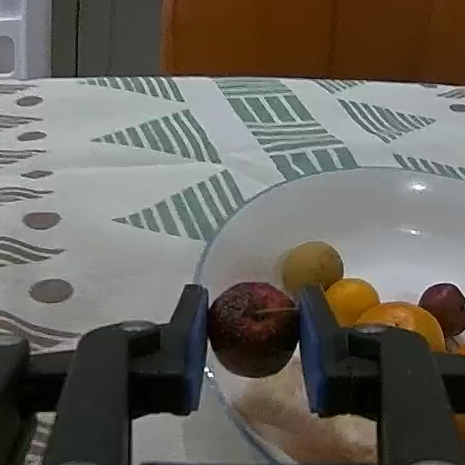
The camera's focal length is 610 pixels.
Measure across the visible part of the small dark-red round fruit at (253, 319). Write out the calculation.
True size ≈ 2.2 cm
Opposite edges: (253, 282), (253, 378)
Size in the image = 378 − 282 = 96 px
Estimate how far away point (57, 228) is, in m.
0.28
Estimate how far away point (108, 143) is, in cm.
36.0
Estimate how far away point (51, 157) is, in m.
0.34
